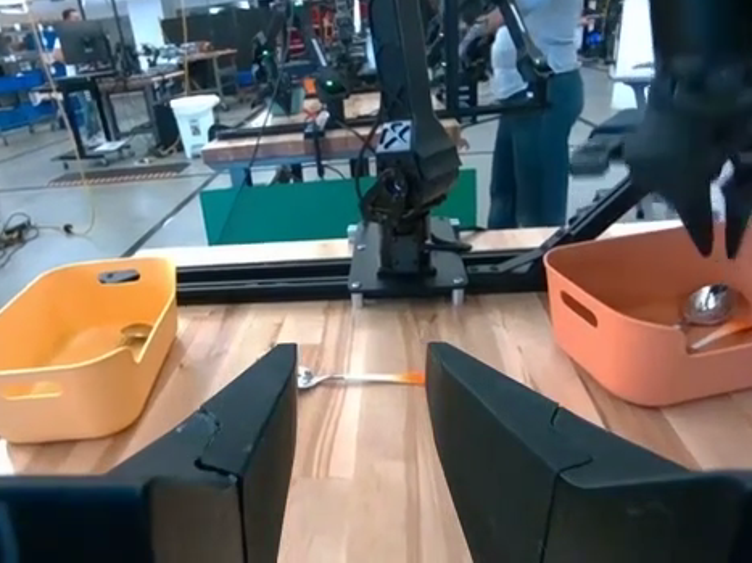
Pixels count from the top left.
The gripper tips — how far from the orange bin near 55,378? Reply in plain English.
=> About 335 millimeters from the orange bin near 55,378.
